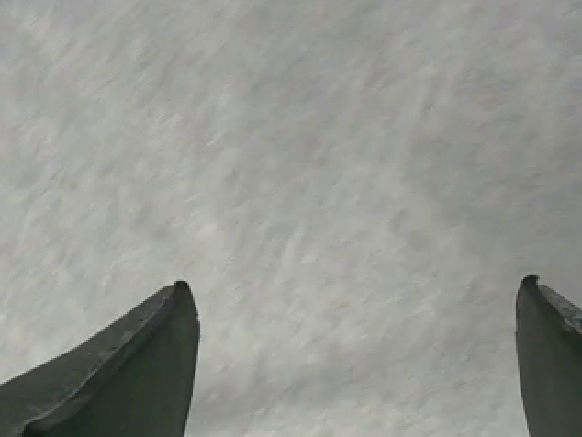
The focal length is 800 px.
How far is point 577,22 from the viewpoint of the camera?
18.3 centimetres

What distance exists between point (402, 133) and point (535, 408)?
0.092 meters

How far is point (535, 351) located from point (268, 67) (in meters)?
0.114

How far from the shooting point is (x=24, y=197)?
0.251m

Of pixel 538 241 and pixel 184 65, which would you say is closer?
pixel 538 241

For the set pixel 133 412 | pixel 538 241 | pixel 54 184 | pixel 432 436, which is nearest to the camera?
pixel 133 412

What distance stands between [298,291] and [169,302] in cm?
9.2

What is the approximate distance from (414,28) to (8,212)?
0.139 m

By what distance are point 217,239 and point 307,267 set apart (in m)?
0.028

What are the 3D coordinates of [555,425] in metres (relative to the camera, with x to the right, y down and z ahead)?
(0.040, 0.031, 0.117)

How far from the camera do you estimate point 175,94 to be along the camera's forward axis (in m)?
0.225

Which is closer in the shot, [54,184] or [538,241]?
[538,241]

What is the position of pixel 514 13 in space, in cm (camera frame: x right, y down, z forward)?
(5.4, -5.0, 18.7)

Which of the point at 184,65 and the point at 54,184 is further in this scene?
the point at 54,184

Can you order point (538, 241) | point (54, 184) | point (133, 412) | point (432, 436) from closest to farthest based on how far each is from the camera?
point (133, 412)
point (538, 241)
point (432, 436)
point (54, 184)

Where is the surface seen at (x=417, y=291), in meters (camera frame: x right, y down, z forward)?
(0.035, 0.020, 0.213)

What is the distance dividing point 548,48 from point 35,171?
0.154 metres

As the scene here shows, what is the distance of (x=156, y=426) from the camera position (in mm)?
122

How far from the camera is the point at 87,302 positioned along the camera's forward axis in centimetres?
25.2

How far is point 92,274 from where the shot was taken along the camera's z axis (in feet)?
0.816

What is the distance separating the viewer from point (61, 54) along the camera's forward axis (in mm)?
234

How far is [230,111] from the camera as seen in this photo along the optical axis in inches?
8.66

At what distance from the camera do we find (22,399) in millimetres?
95
